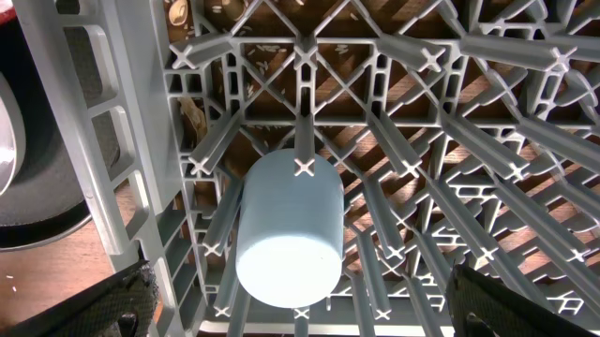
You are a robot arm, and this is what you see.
Between pixel [253, 179] and the upturned light blue cup at [289, 225], the one lying at greater depth is pixel [253, 179].
The z-distance from the camera to pixel [251, 258] is 6.4 inches.
Along the camera's viewing axis, pixel [390, 16] is 7.8 inches out.
By my estimate, pixel [35, 211] is 10.8 inches from the camera.
Measured point to point, pixel [251, 258] and the upturned light blue cup at [289, 225] are 1.1 inches apart.
